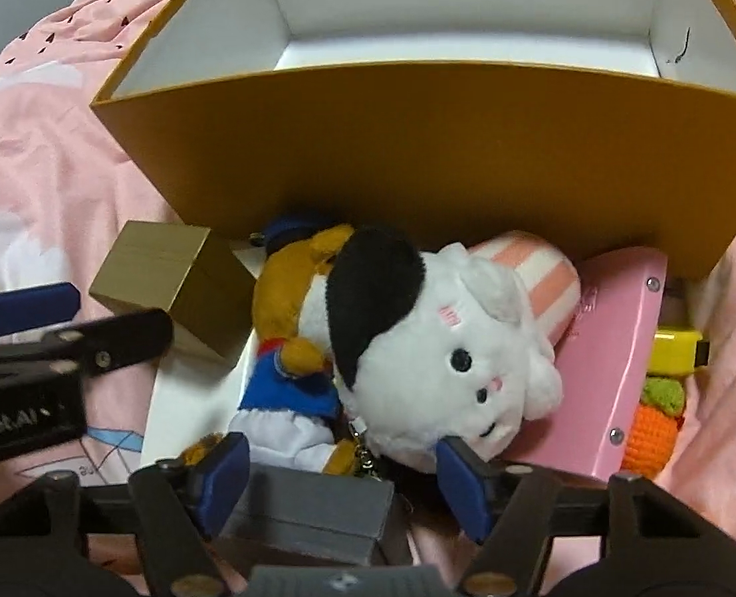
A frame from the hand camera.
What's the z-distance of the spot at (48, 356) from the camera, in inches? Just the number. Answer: 4.9
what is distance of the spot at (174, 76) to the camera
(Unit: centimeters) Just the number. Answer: 24.6
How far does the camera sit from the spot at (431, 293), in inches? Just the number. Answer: 6.4
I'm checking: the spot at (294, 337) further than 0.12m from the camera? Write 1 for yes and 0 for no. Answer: 1
